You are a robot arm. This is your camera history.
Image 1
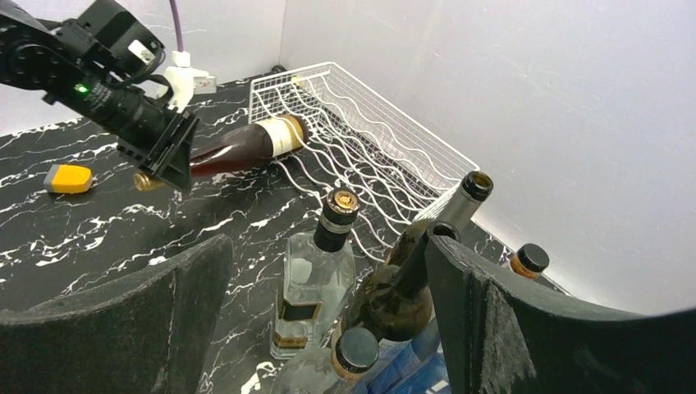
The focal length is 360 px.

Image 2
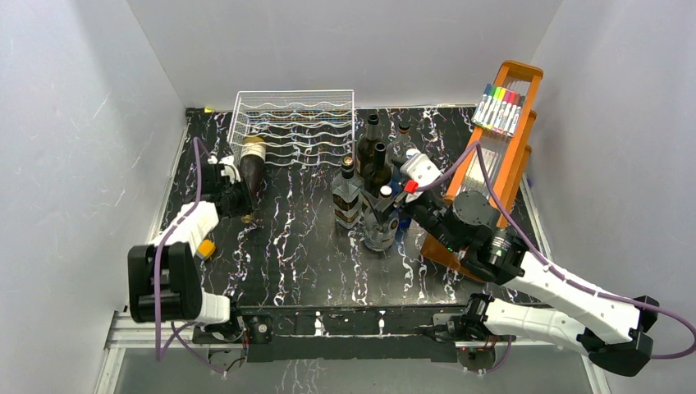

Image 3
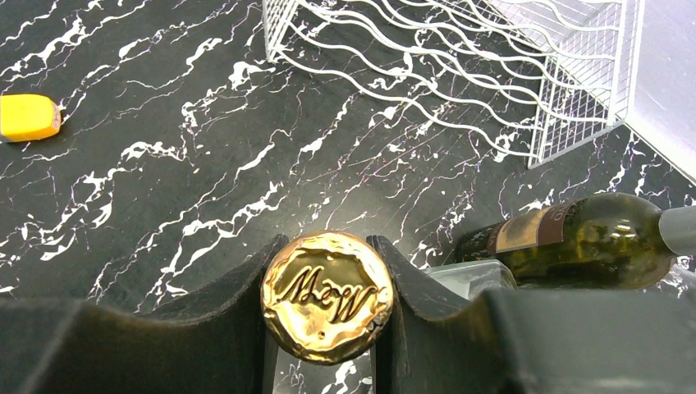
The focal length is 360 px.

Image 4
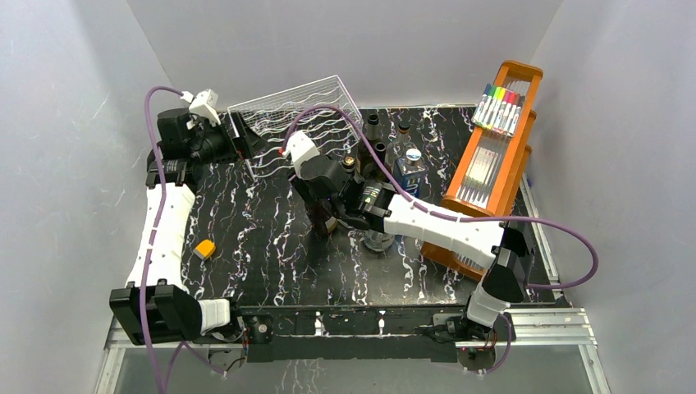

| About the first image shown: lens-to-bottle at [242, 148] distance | 57.9 centimeters |
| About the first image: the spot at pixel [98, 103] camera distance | 37.8 centimeters |
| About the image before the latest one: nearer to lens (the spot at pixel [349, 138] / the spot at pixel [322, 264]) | The spot at pixel [322, 264] |
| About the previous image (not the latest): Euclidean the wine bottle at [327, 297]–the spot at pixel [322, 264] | 0.8 centimeters |
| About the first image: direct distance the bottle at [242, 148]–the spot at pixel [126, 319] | 52.9 centimeters |
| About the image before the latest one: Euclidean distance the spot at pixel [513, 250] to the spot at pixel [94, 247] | 40.5 centimeters |
